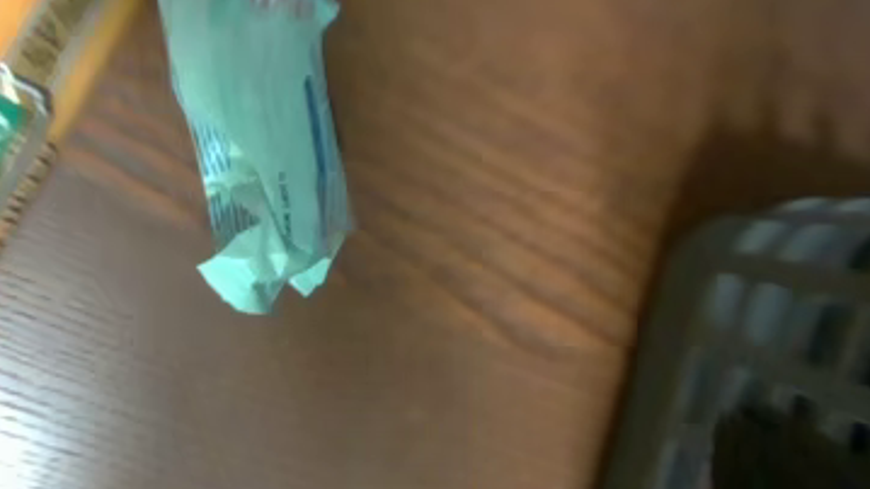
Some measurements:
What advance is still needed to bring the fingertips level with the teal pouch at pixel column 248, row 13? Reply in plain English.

It's 16.0 cm.

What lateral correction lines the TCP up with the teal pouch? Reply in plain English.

It comes to 2.5 cm to the left.

